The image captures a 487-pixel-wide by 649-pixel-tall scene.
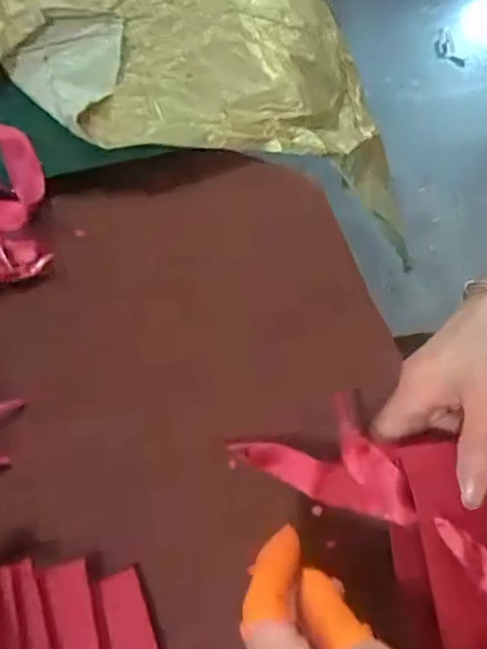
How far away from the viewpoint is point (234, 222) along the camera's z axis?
0.445 meters

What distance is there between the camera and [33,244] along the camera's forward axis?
422 mm

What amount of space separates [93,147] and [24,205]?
63mm

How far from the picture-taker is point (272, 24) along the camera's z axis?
0.487 meters

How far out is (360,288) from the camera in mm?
462

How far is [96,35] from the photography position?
18.63 inches

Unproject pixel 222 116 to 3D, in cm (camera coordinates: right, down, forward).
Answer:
(-1.1, -15.5, 44.2)

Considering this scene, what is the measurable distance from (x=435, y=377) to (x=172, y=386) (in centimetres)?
25.2

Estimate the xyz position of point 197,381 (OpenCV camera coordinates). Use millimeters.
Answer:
(-32, 47, 490)

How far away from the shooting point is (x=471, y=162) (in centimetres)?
104.8

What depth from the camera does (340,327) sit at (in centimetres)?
47.5

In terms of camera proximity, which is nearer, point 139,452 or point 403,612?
point 403,612

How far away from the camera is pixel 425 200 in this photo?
1.027 meters

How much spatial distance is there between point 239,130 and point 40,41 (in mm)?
170

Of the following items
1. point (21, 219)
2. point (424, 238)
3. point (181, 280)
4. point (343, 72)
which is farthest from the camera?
point (424, 238)

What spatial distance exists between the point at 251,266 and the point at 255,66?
16.2 centimetres

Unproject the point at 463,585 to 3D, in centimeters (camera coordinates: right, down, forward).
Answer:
(10.5, 12.3, 25.8)

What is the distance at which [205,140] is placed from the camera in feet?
1.413

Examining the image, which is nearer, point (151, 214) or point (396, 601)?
point (396, 601)

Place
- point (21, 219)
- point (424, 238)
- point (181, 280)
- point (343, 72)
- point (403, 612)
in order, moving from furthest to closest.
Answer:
1. point (424, 238)
2. point (343, 72)
3. point (181, 280)
4. point (21, 219)
5. point (403, 612)

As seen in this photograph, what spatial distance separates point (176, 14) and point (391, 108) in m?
0.707
